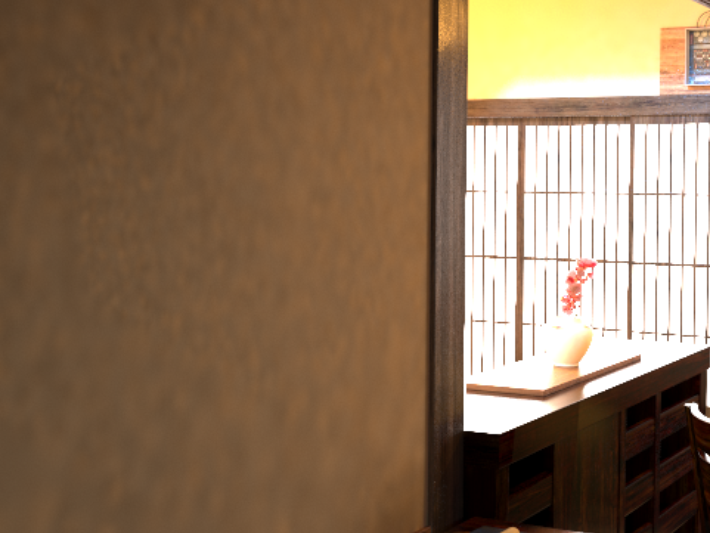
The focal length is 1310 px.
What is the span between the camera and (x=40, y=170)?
2.10 meters

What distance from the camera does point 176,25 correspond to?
239 centimetres

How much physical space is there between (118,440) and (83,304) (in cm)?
26

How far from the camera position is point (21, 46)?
2.05m

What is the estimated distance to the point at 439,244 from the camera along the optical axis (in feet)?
11.0

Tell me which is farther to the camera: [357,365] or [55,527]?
[357,365]

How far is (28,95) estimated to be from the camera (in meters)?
2.07

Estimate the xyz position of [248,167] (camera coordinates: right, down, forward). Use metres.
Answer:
(-0.21, -0.20, 2.61)

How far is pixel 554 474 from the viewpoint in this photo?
3.89 meters

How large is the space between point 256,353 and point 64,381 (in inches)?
22.2

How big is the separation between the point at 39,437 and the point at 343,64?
118cm

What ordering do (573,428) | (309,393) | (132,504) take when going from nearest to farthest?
(132,504) → (309,393) → (573,428)

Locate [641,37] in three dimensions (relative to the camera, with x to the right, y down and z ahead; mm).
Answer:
(1561, -1247, 7063)

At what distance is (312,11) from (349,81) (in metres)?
0.22

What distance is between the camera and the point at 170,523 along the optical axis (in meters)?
2.45

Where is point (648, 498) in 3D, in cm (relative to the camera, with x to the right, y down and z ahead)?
(106, 83, 474)

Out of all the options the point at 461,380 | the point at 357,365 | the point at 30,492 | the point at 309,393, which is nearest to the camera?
the point at 30,492

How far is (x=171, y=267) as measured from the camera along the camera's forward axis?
241cm

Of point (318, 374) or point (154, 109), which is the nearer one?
point (154, 109)

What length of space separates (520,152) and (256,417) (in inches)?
199

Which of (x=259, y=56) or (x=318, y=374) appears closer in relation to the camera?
(x=259, y=56)

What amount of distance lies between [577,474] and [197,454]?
6.16ft

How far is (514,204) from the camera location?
9745 mm
